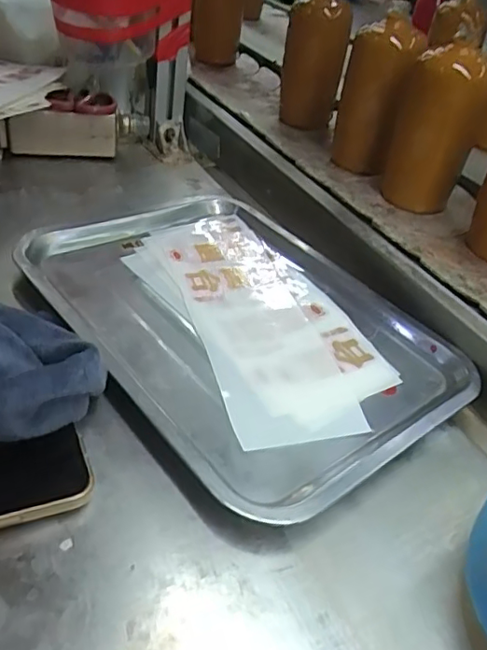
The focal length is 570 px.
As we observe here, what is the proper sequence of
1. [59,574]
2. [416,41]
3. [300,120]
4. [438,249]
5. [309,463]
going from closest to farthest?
[59,574], [309,463], [438,249], [416,41], [300,120]

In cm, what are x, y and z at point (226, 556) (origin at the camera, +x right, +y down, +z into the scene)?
(-1.0, 12.9, 32.5)

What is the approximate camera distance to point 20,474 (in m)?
0.36

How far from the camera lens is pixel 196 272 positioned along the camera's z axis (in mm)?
543

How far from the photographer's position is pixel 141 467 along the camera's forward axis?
35.9 cm

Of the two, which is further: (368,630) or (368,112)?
(368,112)

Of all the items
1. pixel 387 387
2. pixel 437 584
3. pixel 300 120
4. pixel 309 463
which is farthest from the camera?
pixel 300 120

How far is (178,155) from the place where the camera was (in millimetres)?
779

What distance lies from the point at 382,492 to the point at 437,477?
0.05 metres

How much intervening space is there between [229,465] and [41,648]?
143 mm

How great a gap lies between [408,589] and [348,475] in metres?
0.07

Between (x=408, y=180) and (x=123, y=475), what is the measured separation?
48.2 centimetres

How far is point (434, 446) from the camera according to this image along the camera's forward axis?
42.1 cm

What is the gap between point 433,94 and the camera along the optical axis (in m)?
0.62

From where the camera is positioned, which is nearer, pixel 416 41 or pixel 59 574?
pixel 59 574

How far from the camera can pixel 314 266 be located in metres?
0.56

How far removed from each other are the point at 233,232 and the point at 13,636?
43.1 cm

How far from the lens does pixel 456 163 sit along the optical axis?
25.50 inches

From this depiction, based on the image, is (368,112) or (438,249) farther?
(368,112)

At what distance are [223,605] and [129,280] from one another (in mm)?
302

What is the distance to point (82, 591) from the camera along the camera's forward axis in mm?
296

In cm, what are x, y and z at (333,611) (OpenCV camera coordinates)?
(4.8, 15.3, 31.2)

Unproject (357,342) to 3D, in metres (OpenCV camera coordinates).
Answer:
(0.098, 0.015, 0.493)
